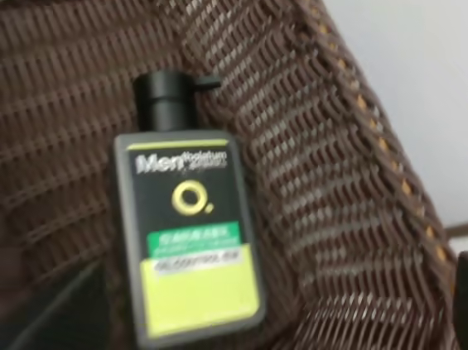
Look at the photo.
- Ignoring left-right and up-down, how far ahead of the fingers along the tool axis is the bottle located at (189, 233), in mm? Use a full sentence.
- The forward offset of the bottle located at (189, 233) from the gripper's fingertips along the approach axis is 100 mm.
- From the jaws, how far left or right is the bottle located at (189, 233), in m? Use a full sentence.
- The left-right offset of the bottle located at (189, 233) with respect to the end effector is 0.035 m to the left.
